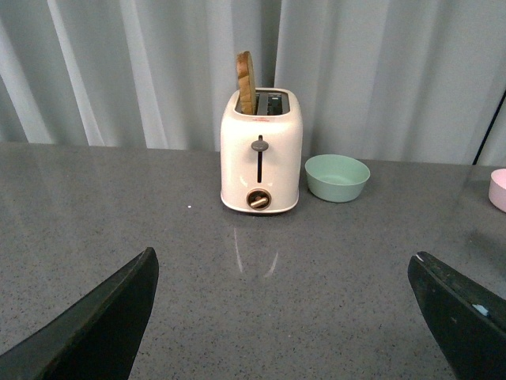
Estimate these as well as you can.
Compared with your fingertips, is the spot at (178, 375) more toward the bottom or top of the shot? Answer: bottom
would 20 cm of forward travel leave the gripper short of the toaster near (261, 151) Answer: yep
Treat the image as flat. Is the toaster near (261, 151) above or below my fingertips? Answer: above
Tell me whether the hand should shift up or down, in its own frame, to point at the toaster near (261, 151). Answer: down
